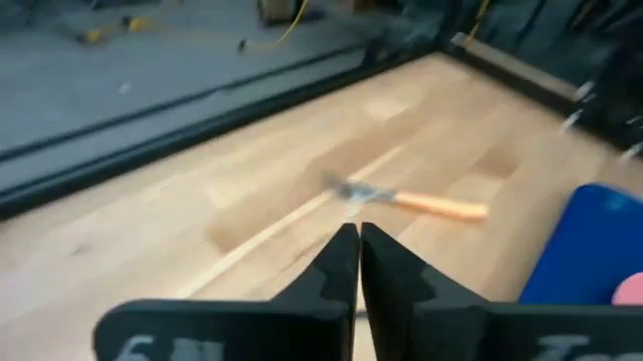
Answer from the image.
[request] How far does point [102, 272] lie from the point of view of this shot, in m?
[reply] That's 0.260 m.
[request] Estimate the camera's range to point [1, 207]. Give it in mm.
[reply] Close to 270 mm.
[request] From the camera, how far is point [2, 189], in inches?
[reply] 11.0 in.
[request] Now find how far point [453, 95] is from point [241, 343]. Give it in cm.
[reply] Straight line: 65.2 cm.
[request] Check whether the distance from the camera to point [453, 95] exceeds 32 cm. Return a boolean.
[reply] true
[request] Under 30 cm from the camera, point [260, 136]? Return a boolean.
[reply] false
